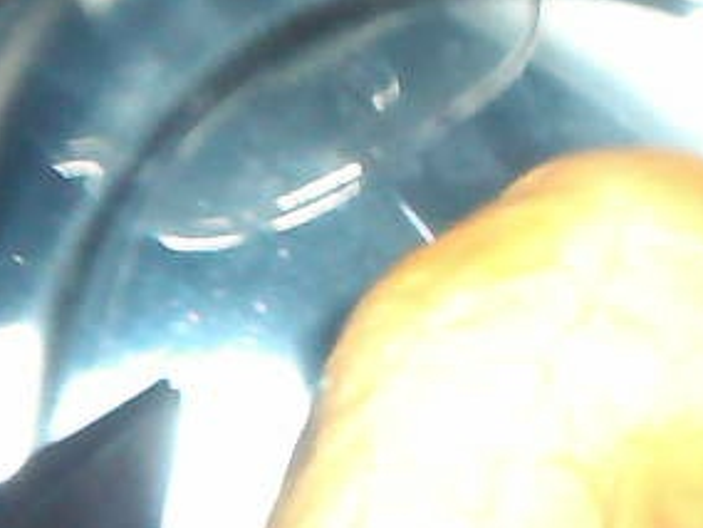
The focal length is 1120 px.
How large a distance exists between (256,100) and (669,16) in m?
0.064

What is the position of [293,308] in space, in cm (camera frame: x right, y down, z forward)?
(-0.8, 0.6, 17.1)

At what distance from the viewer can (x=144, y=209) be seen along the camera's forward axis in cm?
17.3

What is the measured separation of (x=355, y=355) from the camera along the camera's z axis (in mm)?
96

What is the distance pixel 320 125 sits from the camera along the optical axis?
17.2 cm

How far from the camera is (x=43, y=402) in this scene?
0.565 feet

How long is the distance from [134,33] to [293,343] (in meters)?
0.050

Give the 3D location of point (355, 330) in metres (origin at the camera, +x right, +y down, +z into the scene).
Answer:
(0.000, 0.006, 0.098)

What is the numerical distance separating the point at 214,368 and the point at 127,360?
13 mm

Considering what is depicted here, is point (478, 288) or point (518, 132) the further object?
point (518, 132)

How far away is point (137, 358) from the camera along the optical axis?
0.172 metres

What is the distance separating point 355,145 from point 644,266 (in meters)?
0.086

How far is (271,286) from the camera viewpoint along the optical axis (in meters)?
0.171

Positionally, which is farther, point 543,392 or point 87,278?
point 87,278

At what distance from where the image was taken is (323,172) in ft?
0.564

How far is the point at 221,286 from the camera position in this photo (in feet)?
0.565

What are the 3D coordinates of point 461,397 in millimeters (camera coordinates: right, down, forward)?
(9, 11, 90)

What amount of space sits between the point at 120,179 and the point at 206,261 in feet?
0.057

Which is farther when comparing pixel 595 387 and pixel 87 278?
pixel 87 278

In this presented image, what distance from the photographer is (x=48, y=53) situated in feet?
0.520

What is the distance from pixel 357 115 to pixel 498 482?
0.093 m
